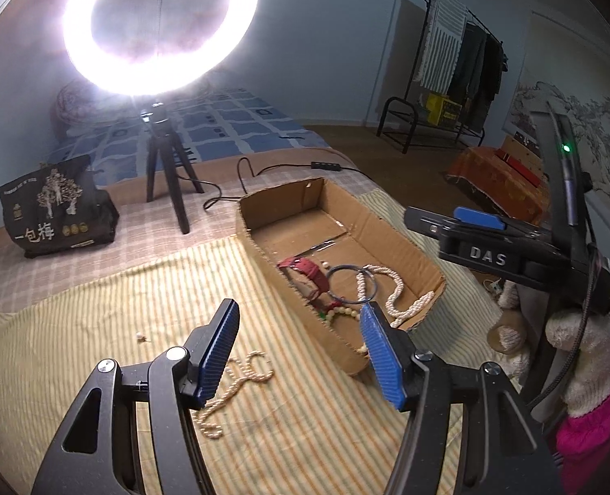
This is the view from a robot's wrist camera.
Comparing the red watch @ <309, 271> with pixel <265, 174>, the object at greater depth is pixel <265, 174>.
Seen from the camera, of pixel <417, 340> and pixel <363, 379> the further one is pixel <417, 340>.
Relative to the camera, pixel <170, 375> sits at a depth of 2.4 inches.
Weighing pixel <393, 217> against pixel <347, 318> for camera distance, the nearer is pixel <347, 318>.
